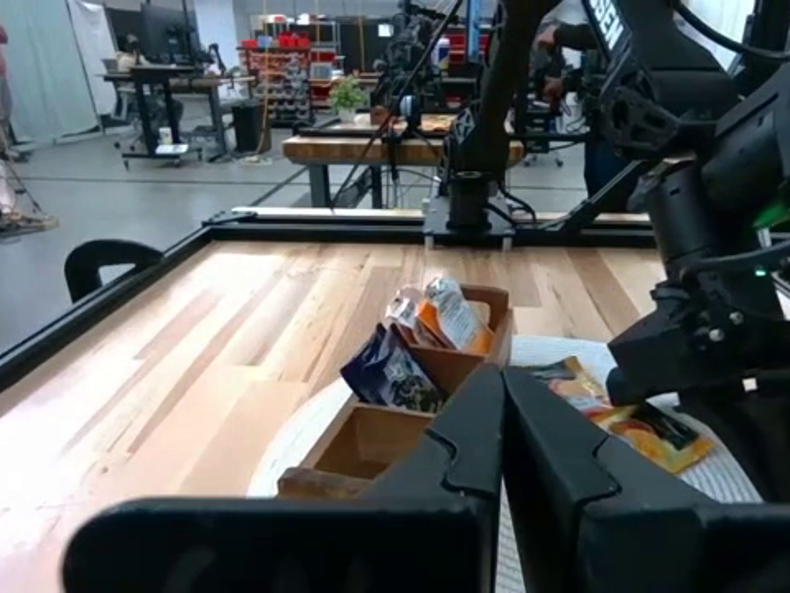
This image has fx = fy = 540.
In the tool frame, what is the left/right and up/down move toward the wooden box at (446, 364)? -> 2.0 cm to the left / 10.6 cm down
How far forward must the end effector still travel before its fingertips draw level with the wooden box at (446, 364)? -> 22.3 cm
